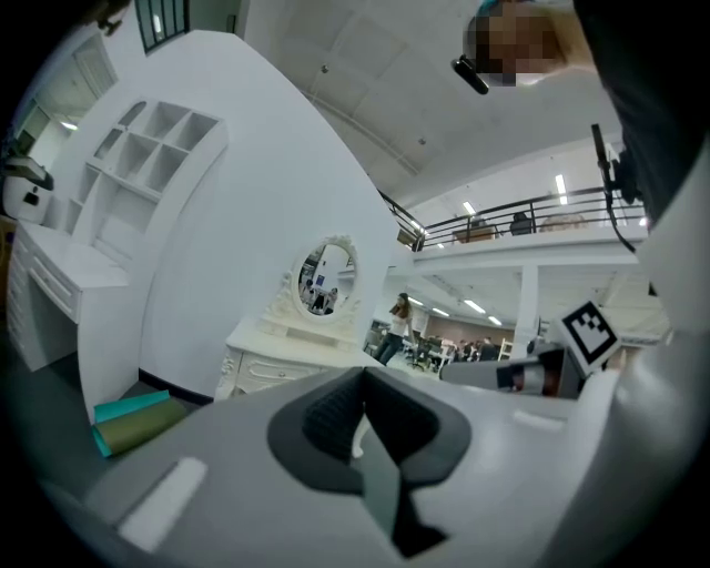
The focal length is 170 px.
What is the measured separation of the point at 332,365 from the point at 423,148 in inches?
198.75

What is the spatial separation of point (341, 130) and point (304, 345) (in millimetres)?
5505

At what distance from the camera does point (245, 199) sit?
0.96m

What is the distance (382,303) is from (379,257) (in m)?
3.31

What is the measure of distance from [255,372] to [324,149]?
5.578ft

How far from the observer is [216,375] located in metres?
0.89

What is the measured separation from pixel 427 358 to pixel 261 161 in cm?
632.8

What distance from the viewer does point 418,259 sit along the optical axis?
3581 mm

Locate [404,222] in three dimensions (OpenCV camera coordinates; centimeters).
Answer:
(119.3, -161.8, 403.1)

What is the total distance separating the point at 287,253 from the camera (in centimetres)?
112.5

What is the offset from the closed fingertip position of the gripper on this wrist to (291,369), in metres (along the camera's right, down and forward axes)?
(-0.343, 0.373, 0.655)

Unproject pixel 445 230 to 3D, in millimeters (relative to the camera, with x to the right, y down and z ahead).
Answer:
(2037, -1294, 3523)

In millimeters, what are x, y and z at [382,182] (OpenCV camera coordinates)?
(835, -3500, 5110)

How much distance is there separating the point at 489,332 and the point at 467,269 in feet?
14.91

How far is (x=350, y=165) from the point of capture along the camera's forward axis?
4.386 ft

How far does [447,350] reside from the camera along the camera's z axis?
5.23 metres

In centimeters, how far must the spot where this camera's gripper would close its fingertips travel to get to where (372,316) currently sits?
138.7

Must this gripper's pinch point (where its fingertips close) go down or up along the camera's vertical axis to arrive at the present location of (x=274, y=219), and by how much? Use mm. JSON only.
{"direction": "up", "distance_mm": 525}

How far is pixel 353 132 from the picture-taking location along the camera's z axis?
12.109ft

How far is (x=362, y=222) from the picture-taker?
1408 mm

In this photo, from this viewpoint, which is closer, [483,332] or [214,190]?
[214,190]

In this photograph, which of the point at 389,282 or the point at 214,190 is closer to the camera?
the point at 214,190

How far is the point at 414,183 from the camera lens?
4.25 metres

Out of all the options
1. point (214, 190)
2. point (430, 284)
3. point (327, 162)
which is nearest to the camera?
point (214, 190)

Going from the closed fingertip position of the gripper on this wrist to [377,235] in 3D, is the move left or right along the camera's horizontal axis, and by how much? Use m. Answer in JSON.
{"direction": "right", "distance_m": 0.178}

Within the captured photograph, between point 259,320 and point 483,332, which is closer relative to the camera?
point 259,320

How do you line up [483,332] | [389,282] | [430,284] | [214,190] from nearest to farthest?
[214,190], [430,284], [389,282], [483,332]
